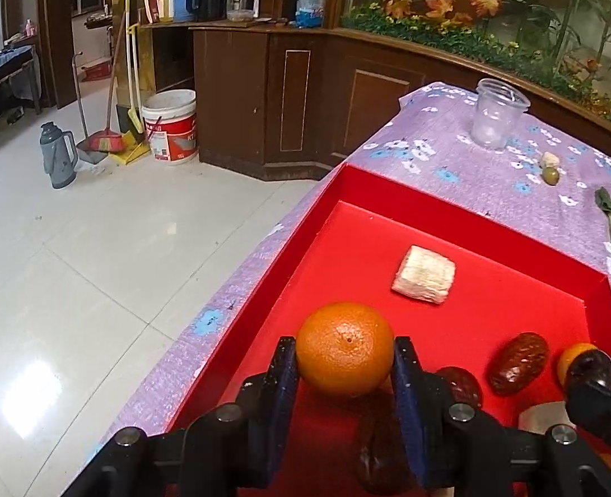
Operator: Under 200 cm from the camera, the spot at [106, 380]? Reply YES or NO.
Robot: YES
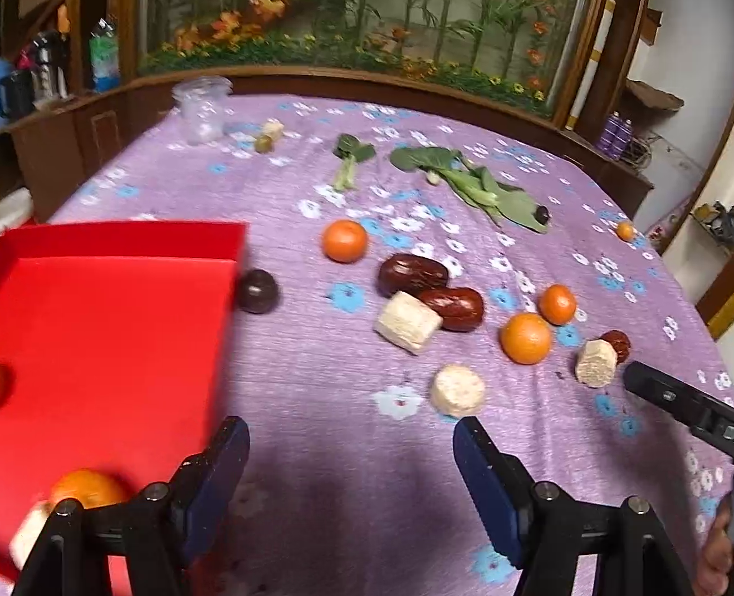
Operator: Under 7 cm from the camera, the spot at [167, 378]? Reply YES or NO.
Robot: NO
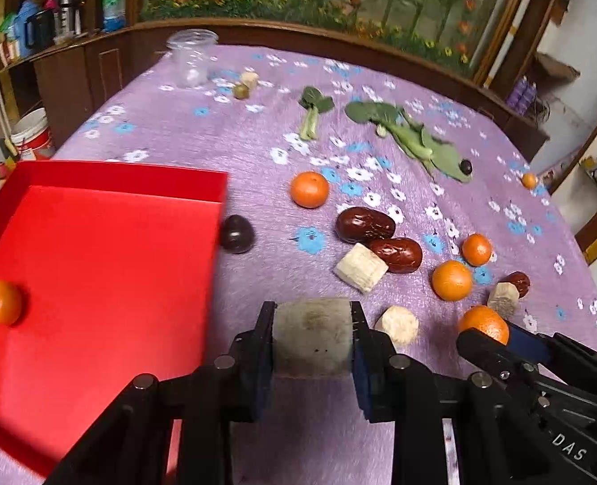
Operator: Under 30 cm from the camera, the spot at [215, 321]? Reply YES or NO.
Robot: YES
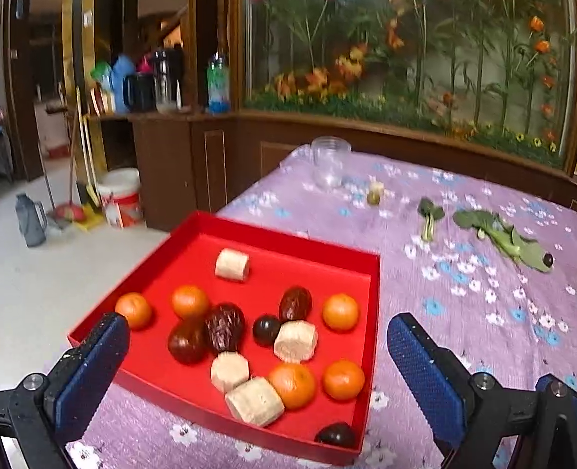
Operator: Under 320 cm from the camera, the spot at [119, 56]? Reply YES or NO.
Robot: YES
